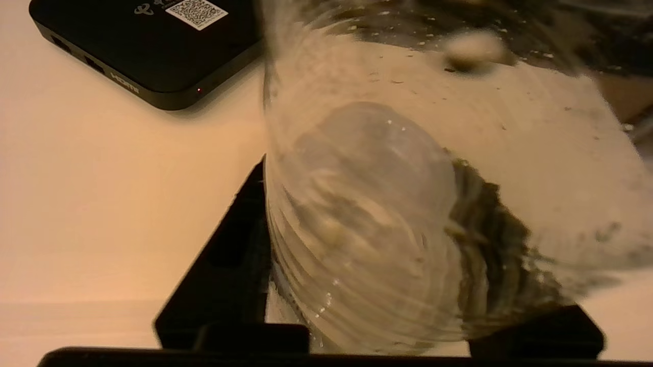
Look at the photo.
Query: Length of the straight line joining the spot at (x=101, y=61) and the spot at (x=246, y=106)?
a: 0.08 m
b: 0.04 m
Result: a
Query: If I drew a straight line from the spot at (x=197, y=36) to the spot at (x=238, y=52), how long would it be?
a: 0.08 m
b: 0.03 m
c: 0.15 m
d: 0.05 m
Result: b
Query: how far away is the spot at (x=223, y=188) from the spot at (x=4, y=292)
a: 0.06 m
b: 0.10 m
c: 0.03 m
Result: b
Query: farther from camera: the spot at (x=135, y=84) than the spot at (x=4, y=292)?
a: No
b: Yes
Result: b
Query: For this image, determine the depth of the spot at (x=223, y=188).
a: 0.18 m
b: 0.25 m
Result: a
